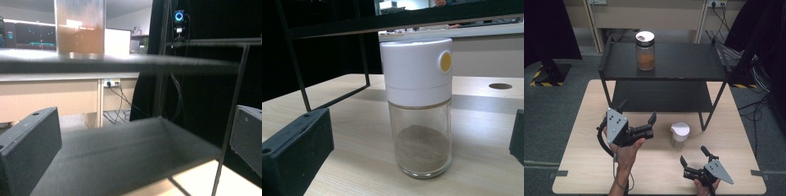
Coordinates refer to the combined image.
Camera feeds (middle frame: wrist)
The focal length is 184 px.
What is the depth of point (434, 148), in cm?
21.5
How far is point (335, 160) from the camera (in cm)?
26.5
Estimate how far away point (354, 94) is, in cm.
56.2
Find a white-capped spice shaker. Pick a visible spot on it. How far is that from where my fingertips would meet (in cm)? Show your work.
Where the fingertips would meet: pixel (418, 112), depth ≈ 11.2 cm
White-capped spice shaker: pixel (419, 105), depth ≈ 19.2 cm
Ahead = object depth − fingertip depth = 19.2 − 11.2 = 8.0 cm
Right of the fingertips ≈ 0.8 cm
Down from the fingertips ≈ -0.2 cm
Straight-line distance = √(ahead² + right² + down²) = √(8.0² + 0.8² + (-0.2)²) = 8.0 cm
